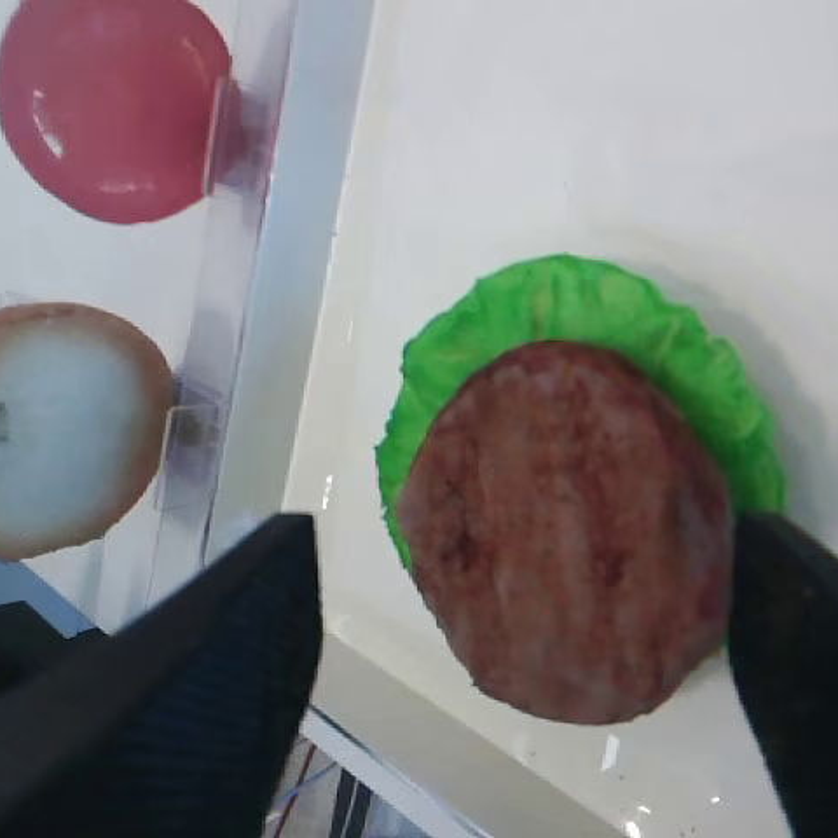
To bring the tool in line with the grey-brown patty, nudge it right.
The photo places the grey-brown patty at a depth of 20cm.
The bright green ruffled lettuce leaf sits 12cm from the gripper's fingertips.
